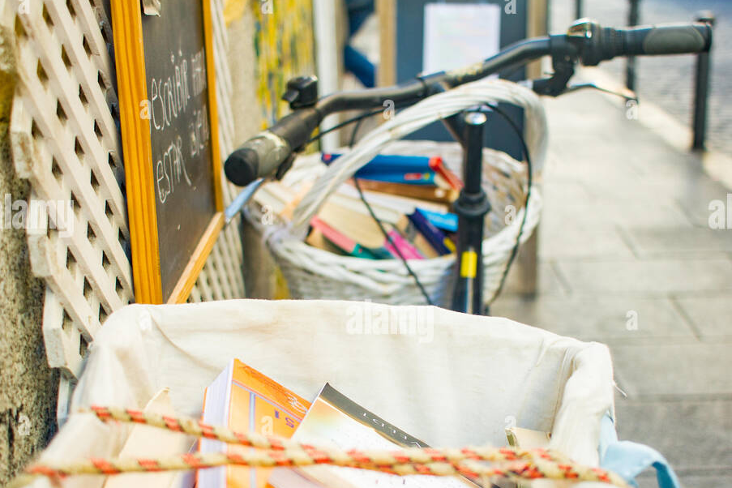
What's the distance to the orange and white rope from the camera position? 71.8 centimetres
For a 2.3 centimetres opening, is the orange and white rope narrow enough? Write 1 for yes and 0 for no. 1
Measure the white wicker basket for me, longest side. 30.2 centimetres
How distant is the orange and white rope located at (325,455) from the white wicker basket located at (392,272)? 55.0 centimetres
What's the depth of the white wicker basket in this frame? 124.7 centimetres
